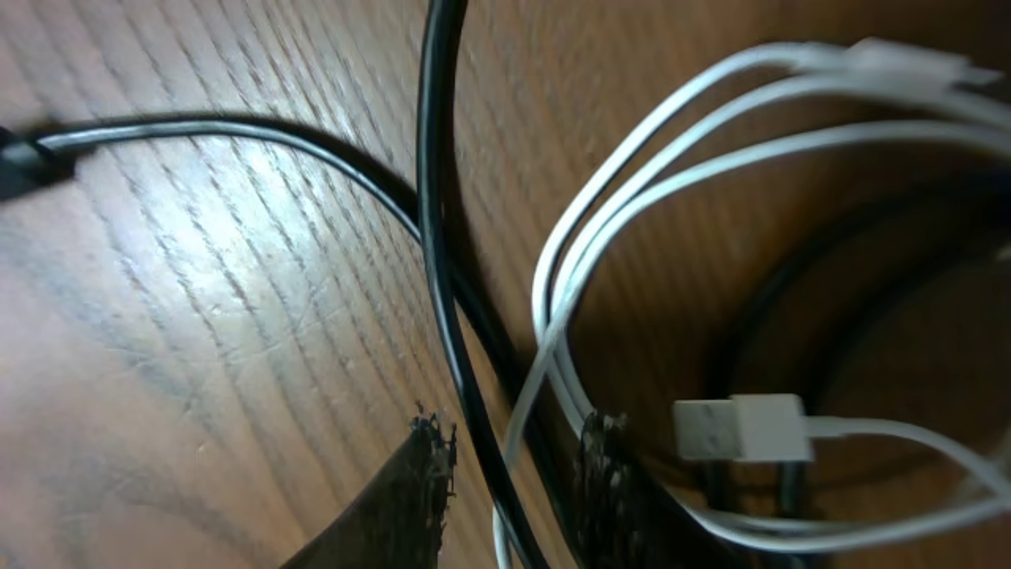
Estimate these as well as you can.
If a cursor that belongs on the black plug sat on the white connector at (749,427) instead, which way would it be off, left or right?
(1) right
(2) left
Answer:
(1) right
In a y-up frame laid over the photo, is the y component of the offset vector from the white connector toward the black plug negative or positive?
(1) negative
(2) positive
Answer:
(2) positive
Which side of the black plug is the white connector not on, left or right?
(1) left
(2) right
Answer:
(1) left
